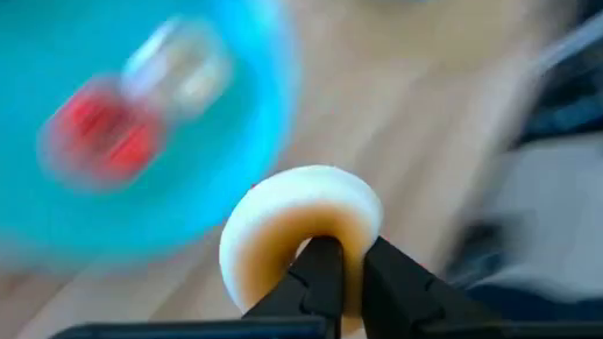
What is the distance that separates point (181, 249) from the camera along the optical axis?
9.20 inches

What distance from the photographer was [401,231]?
0.340 meters

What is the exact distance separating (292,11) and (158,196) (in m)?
0.175

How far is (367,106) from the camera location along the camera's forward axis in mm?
331

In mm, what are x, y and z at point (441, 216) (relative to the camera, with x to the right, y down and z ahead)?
(142, 47, 374)

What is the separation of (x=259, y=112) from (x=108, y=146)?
0.307ft

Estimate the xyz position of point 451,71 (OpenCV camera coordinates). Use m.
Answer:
(0.162, -0.106, 0.402)

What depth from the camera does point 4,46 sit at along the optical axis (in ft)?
0.633

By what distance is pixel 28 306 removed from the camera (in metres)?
0.192

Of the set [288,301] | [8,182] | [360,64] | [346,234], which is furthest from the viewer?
[360,64]

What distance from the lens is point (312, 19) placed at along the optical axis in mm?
306

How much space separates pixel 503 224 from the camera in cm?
42.3

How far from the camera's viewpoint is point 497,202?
0.431 metres

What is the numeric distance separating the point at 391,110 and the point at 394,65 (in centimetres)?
4.3

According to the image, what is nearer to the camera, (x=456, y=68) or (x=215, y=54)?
(x=215, y=54)

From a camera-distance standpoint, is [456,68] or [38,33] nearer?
[38,33]

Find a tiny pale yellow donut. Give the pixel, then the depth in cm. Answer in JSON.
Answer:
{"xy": [292, 217], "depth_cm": 9.7}

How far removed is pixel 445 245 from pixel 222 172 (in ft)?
0.805
